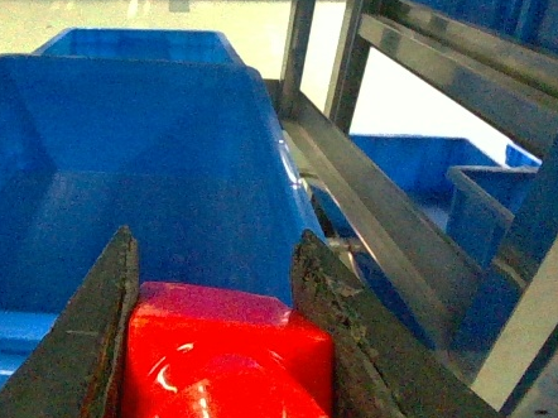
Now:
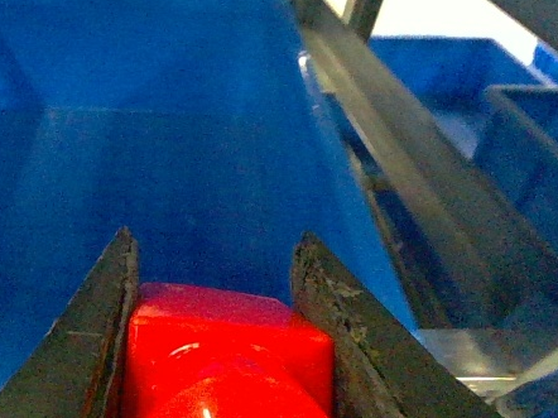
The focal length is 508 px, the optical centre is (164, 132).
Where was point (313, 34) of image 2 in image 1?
[297, 126]
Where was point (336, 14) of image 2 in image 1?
[316, 108]
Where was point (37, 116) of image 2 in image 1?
[48, 177]
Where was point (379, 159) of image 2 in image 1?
[352, 224]
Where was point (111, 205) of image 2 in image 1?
hidden
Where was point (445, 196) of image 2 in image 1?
[408, 250]
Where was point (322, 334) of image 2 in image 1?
on the gripper
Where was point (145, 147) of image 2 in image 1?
[142, 204]
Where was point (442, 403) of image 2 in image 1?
on the gripper
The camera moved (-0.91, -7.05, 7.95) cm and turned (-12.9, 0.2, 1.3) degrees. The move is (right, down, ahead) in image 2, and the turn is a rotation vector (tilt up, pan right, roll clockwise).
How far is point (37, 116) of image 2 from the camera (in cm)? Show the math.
Match in image 1: (48, 177)
Lens distortion: small
Corrected for the turn = (48, 177) rotated by (12.9, -0.2, -1.3) degrees = (45, 65)
Parallax in y = 65 − 116 = -51 px
Pixels from centre = 65 − 132 = -67 px
Depth = (focal length × move down − pixels from centre × move ahead) / parallax = (508 × (-7.05) − (-67) × 7.95) / (-51) = (-3581.4 − (-532.65)) / (-51) = -3048.75 / (-51) = 59.8 cm
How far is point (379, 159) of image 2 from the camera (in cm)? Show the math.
Match in image 1: (352, 224)
Lens distortion: small
Corrected for the turn = (352, 224) rotated by (12.9, -0.2, -1.3) degrees = (348, 104)
Parallax in y = 104 − 159 = -55 px
Pixels from centre = 104 − 132 = -28 px
Depth = (focal length × move down − pixels from centre × move ahead) / parallax = (508 × (-7.05) − (-28) × 7.95) / (-55) = (-3581.4 − (-222.6)) / (-55) = -3358.8 / (-55) = 61.1 cm
